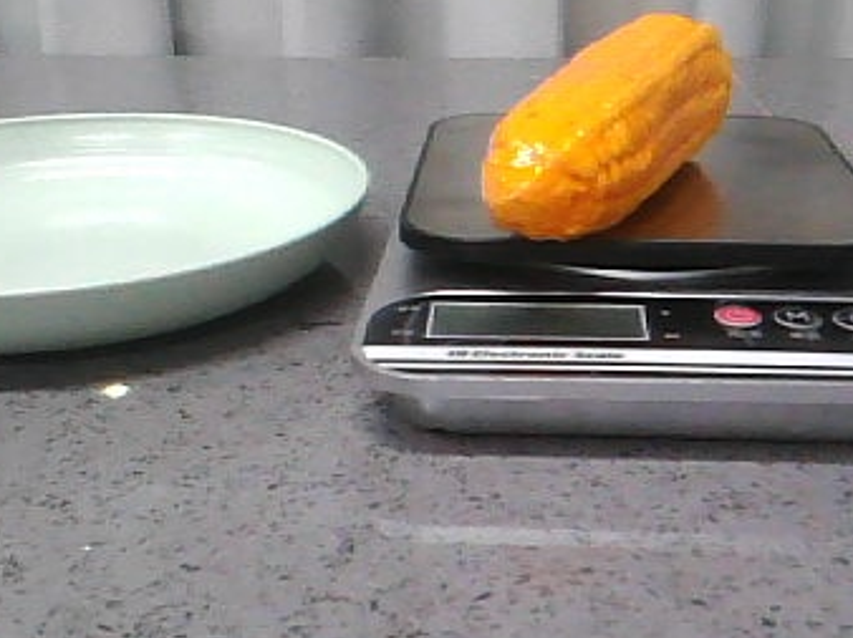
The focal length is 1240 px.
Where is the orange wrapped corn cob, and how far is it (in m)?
(606, 122), 0.310 m
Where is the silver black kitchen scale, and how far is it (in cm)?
(652, 258), 32.3 cm
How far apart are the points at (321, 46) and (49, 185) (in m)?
0.324
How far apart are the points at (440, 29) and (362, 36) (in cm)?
5.0
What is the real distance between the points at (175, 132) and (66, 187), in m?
0.046
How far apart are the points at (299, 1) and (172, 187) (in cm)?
32.0
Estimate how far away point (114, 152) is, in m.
0.483
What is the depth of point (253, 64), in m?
0.811
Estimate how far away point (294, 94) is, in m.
0.778
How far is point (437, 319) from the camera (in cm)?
32.1
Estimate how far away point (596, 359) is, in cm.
28.8
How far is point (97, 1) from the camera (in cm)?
75.3
